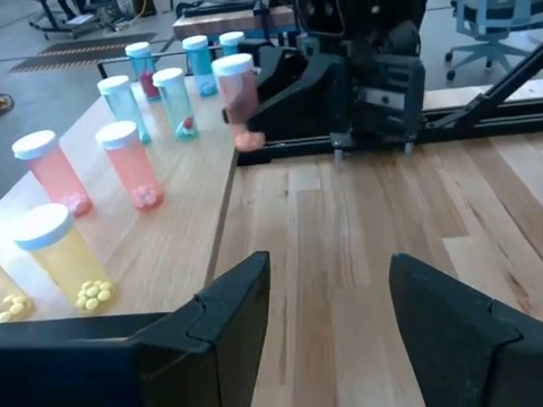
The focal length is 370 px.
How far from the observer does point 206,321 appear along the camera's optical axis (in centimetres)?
6.5

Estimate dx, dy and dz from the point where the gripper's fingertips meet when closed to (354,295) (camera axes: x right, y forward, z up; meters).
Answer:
(0.064, 0.253, -0.072)

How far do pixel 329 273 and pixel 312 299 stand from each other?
0.037 metres

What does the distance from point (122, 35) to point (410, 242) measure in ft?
16.025

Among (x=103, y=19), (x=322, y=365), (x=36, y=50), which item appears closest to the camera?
(x=322, y=365)

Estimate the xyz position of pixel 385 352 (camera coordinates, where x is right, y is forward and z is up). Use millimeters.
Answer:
(99, 310, -130)

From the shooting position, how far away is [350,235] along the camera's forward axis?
1.394ft

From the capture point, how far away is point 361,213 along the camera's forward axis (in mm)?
453

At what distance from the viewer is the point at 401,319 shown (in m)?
0.094

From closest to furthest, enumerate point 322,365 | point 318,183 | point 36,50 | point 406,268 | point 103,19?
point 406,268 → point 322,365 → point 318,183 → point 36,50 → point 103,19

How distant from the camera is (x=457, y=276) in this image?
0.355 meters

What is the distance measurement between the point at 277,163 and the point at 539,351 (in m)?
0.527

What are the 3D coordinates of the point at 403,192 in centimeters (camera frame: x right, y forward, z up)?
(17.4, 46.9, 1.4)

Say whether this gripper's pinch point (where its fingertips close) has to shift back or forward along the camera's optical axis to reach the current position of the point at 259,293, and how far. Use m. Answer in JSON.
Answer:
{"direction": "back", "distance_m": 0.022}

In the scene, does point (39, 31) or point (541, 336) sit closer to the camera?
point (541, 336)

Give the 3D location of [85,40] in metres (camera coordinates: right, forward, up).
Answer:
(-2.195, 4.543, 1.941)

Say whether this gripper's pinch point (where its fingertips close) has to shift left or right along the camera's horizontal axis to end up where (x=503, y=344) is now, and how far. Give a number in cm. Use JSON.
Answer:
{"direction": "right", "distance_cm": 1.8}

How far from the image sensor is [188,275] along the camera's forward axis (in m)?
0.222

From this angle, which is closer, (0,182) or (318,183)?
(318,183)

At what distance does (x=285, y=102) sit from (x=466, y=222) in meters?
0.277

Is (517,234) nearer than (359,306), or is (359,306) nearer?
(359,306)

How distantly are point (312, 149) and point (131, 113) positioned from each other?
294 mm

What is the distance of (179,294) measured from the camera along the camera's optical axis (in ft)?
0.693

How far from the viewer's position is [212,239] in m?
0.243

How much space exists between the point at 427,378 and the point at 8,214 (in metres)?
0.331

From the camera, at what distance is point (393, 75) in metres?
0.264

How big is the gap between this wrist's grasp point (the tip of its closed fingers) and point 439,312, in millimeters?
37
